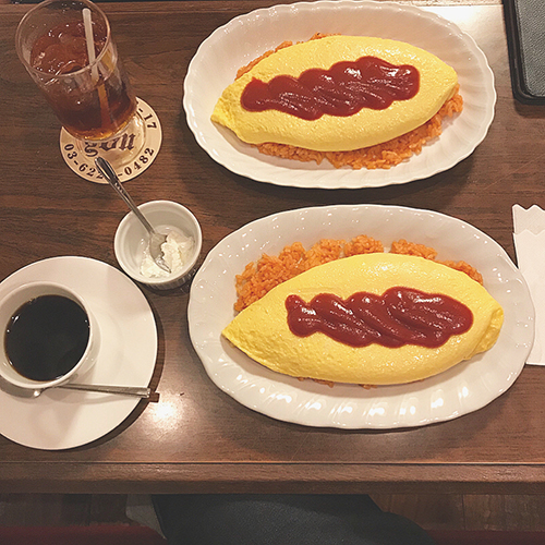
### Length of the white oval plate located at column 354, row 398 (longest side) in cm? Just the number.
26.4

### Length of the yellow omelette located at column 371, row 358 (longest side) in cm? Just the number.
21.6

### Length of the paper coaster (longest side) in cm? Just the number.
8.7

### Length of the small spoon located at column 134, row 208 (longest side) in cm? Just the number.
10.8

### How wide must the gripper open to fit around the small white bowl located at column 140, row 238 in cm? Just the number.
7.1

